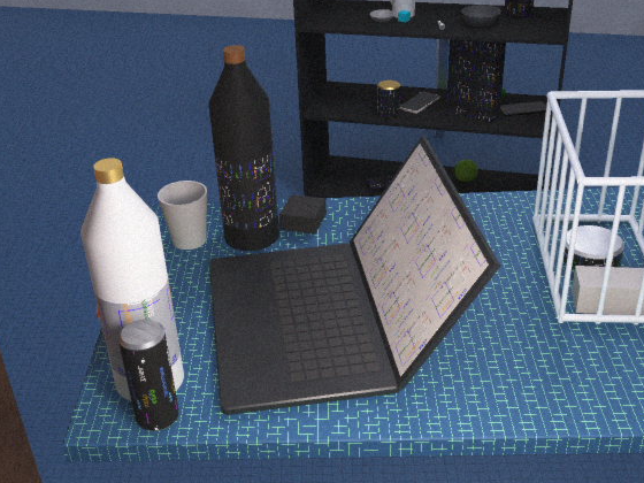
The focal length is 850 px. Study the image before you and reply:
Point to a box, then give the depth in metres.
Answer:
(303, 214), 1.349 metres

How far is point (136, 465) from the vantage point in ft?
6.674

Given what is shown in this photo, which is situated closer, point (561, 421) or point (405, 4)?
point (561, 421)

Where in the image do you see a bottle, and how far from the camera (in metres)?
(127, 267), 0.938 metres

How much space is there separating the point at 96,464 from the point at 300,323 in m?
1.117

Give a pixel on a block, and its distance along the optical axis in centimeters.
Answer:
(616, 290), 114.2 centimeters

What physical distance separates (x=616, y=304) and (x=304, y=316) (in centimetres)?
41.6

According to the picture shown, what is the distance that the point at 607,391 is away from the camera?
3.419ft

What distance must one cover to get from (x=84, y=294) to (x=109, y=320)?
1707mm

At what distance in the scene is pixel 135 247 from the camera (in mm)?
930

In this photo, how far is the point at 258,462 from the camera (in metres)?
2.030

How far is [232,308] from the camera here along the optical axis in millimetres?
1183

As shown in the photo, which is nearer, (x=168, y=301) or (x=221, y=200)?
(x=168, y=301)

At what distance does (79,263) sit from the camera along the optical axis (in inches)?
108.75

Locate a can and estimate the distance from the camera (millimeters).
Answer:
[148, 374], 955 millimeters

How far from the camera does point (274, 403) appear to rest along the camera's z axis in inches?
40.42

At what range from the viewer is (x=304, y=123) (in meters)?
2.922

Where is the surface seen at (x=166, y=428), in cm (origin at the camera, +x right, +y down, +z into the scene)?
(-18.6, 22.4, 101.2)

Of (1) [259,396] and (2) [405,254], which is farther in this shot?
(2) [405,254]

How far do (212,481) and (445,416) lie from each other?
1111 millimetres

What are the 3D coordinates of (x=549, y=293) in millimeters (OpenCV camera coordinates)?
(316, 73, 1206)
